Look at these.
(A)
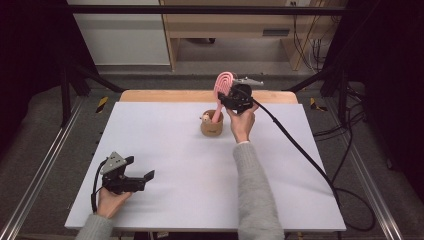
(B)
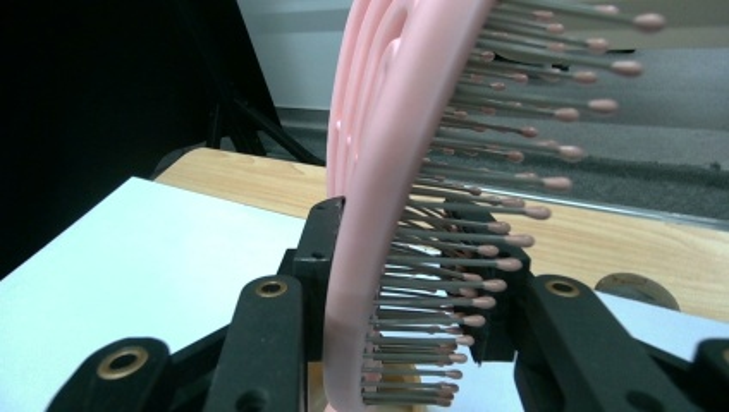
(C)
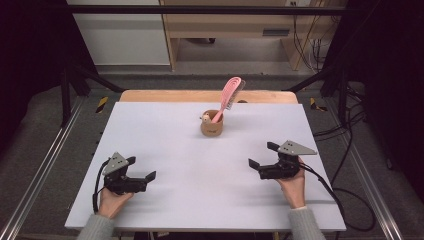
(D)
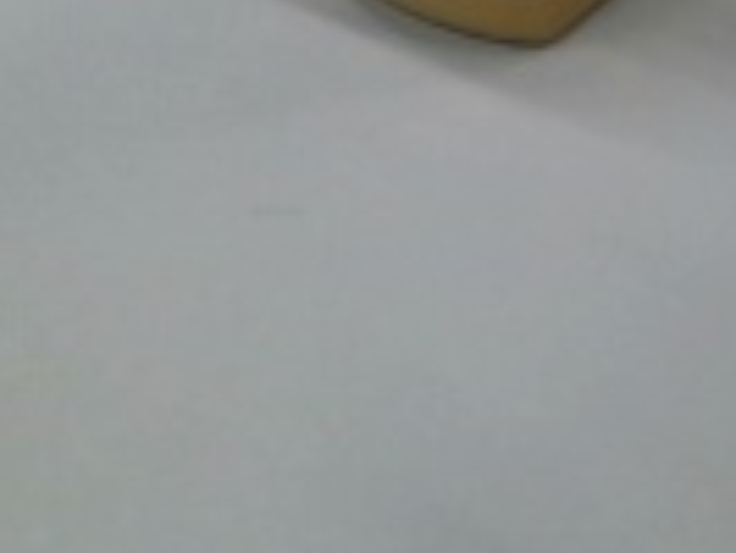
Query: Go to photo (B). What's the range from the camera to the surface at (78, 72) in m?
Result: Depth: 1.045 m.
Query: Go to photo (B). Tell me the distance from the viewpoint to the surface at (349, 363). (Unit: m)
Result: It's roughly 0.069 m from the lens.
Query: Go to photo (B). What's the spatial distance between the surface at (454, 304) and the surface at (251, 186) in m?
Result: I get 0.406 m.
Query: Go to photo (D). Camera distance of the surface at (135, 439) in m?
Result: Close to 0.220 m.
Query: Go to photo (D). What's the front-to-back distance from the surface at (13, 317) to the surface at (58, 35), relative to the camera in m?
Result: Around 0.074 m deeper.
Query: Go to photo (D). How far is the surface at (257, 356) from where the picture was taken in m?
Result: 0.231 m.
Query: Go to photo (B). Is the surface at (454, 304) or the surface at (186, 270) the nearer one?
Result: I'd say the surface at (454, 304).
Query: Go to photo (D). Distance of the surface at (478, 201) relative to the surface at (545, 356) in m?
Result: Just about 0.044 m.
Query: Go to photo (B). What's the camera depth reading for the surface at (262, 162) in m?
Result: 0.485 m from the camera.
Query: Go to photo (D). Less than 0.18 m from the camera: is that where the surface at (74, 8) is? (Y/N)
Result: N
